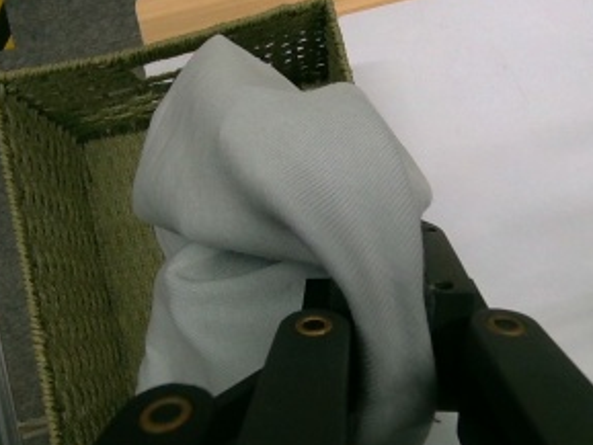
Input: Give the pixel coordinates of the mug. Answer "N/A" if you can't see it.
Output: N/A
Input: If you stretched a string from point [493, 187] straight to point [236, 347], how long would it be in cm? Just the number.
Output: 37.4
